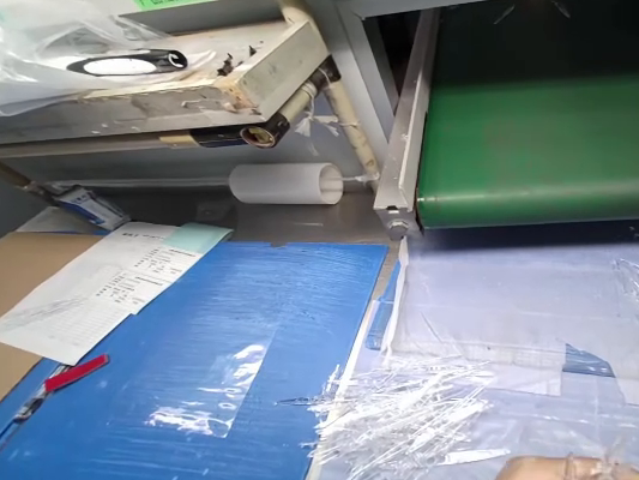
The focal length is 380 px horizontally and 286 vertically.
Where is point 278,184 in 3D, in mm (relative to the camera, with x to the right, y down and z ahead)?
(-60, -120, 662)

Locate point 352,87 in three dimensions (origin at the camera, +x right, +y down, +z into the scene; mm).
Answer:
(44, -259, 497)

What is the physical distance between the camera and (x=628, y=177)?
1.031 ft

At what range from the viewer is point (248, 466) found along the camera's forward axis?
407mm

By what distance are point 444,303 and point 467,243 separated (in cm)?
12.4

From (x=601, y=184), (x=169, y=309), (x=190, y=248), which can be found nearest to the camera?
(x=601, y=184)

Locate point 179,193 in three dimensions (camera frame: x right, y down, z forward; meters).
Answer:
(-0.256, -0.119, 0.843)

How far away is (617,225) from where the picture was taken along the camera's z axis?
0.420 metres

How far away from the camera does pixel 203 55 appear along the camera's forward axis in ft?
1.531

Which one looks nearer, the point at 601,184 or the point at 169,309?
the point at 601,184

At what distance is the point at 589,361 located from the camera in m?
0.318

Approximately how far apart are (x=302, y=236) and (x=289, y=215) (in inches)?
2.26

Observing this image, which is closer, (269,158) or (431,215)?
(431,215)

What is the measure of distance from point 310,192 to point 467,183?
1.018 ft

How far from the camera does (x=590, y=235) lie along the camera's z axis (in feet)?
1.394

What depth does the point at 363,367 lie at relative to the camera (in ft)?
1.383

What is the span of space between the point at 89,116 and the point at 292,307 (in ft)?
1.096

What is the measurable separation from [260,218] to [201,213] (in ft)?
0.497

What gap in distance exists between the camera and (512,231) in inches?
18.68

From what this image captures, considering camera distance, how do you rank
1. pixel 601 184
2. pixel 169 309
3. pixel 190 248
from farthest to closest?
1. pixel 190 248
2. pixel 169 309
3. pixel 601 184

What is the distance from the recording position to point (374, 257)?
54.5 cm

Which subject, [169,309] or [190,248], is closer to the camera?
[169,309]

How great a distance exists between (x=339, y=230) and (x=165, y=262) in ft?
0.941
